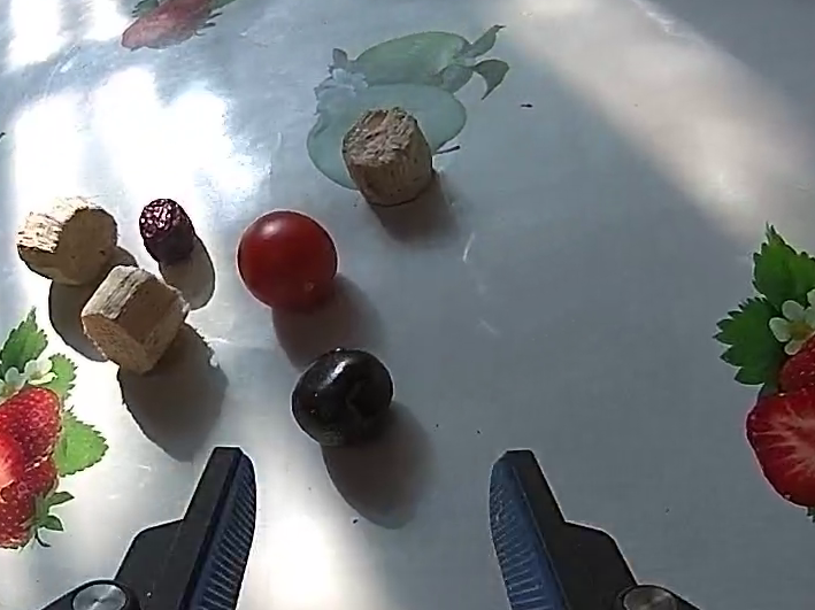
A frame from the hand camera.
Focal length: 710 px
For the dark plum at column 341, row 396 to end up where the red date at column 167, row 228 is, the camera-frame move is 0.06 m to the left, 0.05 m up and 0.06 m forward.
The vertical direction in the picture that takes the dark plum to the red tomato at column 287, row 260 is up.
